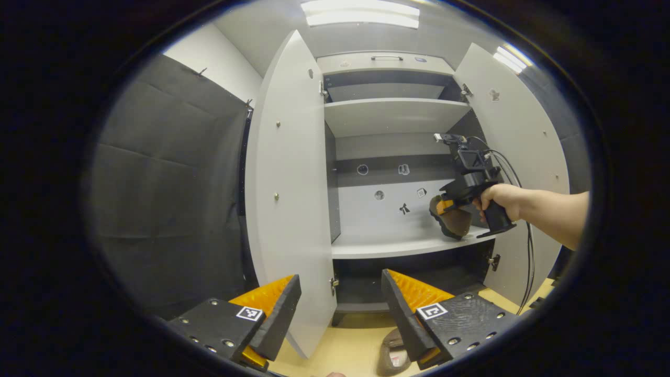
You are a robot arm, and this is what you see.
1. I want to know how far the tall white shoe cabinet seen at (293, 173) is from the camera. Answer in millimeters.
The tall white shoe cabinet seen at (293, 173) sits about 227 mm away.
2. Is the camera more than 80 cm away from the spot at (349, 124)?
no
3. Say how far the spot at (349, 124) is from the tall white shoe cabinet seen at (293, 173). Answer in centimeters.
They're about 43.4 cm apart.
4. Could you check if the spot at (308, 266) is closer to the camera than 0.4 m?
yes
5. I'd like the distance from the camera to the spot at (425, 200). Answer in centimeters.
Maybe 63.0 cm.
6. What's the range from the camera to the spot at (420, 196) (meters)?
I'd say 0.635 m.
